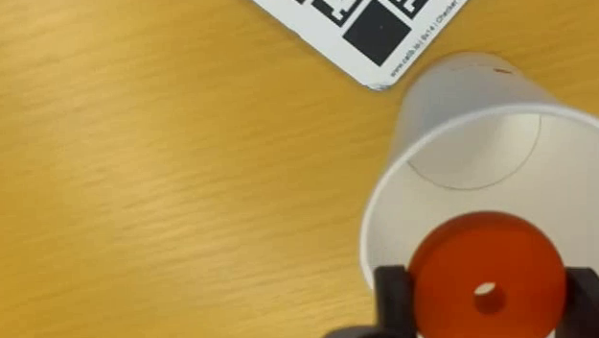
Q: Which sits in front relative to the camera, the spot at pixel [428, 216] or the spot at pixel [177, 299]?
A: The spot at pixel [428, 216].
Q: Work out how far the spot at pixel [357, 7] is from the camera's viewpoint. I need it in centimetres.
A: Approximately 27.9 centimeters.
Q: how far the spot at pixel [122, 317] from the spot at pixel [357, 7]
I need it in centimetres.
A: Approximately 19.7 centimeters.
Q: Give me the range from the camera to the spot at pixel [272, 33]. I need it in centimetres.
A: Approximately 29.6 centimeters.
